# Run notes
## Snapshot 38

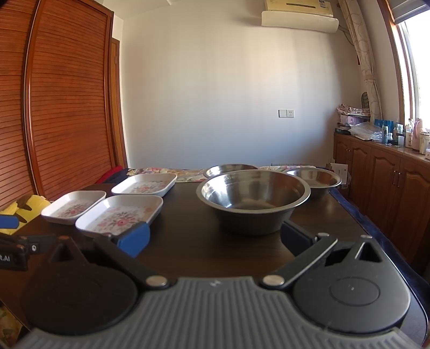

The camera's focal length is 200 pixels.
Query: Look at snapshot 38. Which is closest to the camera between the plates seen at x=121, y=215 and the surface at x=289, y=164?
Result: the plates seen at x=121, y=215
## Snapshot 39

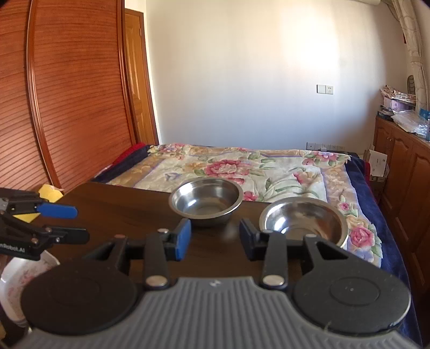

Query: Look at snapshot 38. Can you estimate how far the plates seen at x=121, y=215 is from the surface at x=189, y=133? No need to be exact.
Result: roughly 2.0m
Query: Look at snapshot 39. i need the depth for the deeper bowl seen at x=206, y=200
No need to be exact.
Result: roughly 0.4m
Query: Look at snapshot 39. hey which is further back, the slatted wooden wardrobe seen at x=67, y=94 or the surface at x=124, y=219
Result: the slatted wooden wardrobe seen at x=67, y=94
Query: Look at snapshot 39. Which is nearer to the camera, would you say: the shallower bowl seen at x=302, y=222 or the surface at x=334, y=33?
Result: the shallower bowl seen at x=302, y=222
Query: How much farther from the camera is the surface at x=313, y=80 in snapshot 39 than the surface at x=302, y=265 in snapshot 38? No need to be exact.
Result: 1.5m
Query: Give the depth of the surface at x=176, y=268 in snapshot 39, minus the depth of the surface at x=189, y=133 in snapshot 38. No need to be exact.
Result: -1.9m
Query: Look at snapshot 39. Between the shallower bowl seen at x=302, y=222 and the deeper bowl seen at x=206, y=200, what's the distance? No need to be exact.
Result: roughly 0.2m
